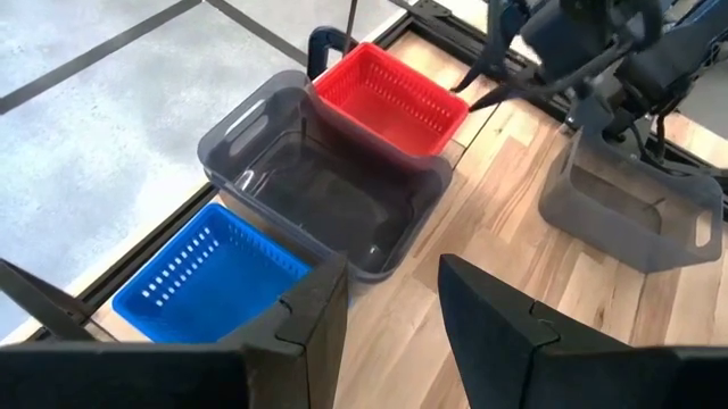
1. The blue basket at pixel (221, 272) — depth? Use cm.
About 36.4 cm
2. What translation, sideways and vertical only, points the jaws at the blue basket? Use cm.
Left 15.5 cm and down 12.8 cm
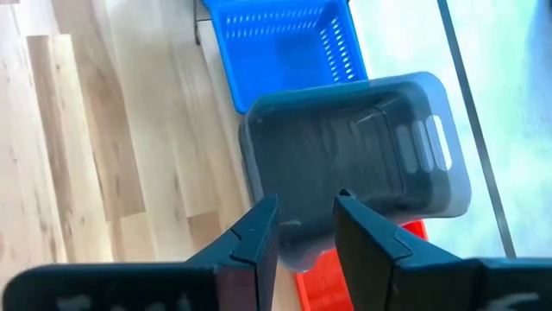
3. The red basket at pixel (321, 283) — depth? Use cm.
About 37.2 cm
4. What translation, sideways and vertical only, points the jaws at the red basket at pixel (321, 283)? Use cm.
Right 4.2 cm and down 23.4 cm
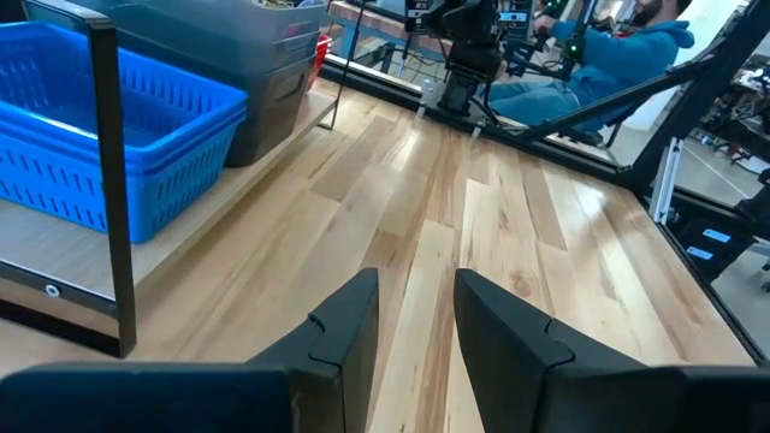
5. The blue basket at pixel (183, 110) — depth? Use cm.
About 27.3 cm
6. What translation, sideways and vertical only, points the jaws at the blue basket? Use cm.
Left 15.5 cm and up 3.5 cm
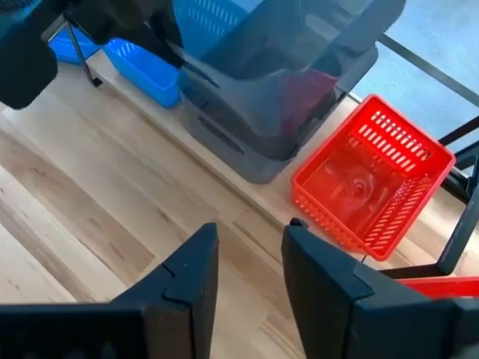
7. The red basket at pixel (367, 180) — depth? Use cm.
About 39.7 cm
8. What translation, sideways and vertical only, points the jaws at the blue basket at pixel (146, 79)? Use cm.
Left 9.2 cm and up 3.6 cm
